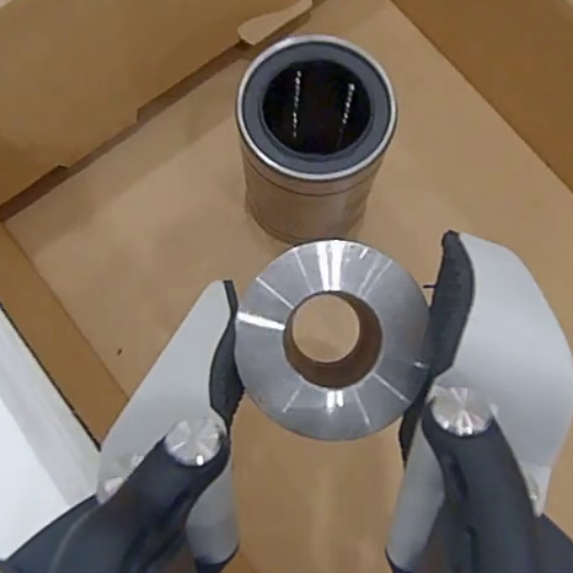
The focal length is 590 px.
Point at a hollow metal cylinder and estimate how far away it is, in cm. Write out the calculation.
Pixel: (317, 107)
Endpoints: (241, 146), (393, 129)
Span in pixels = sqrt((393 - 241)^2 + (146 - 129)^2) = 153 px
Real span ≈ 4.8 cm
Depth = focal length * real span / span in pixels = 590 * 4.8 / 153 = 18.5 cm
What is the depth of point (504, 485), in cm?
7.8
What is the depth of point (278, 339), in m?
0.117
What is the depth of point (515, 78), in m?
0.237
